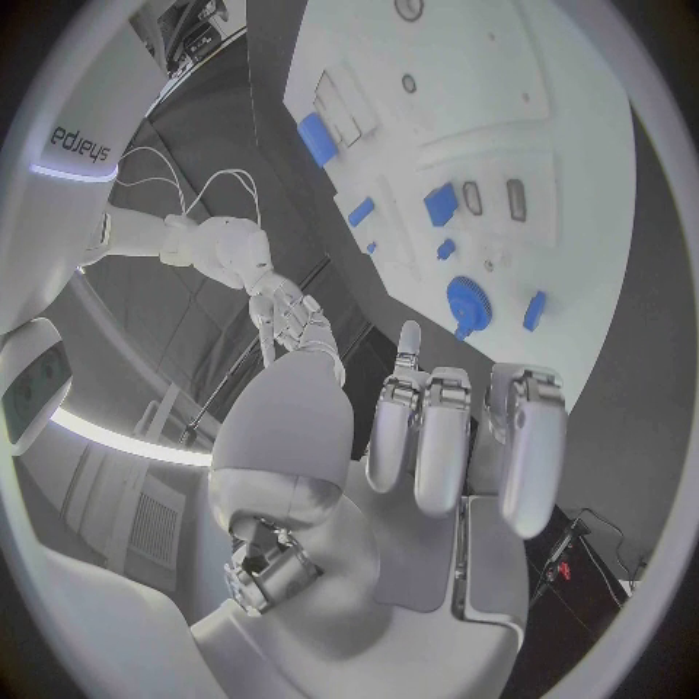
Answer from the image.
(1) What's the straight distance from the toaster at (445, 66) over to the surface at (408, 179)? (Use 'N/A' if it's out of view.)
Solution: N/A
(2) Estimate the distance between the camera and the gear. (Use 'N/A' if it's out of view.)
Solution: Roughly 196 millimeters
